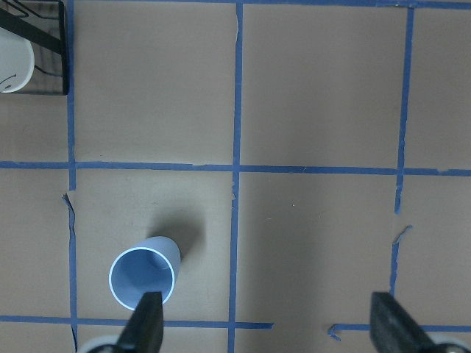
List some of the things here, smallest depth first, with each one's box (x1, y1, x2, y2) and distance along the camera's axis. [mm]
1. black wire rack: [0, 0, 69, 95], 480 mm
2. white cup: [109, 236, 180, 310], 513 mm

